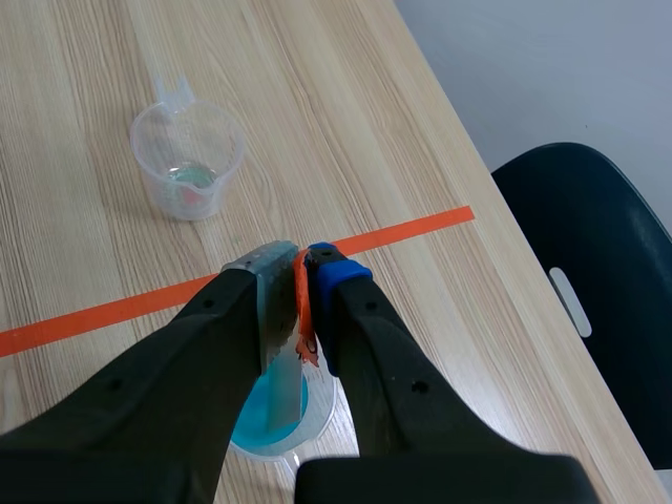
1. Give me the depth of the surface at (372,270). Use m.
about 0.458 m
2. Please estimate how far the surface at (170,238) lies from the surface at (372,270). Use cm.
about 21.3 cm
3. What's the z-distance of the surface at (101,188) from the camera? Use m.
about 0.405 m
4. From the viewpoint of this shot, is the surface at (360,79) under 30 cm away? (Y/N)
N
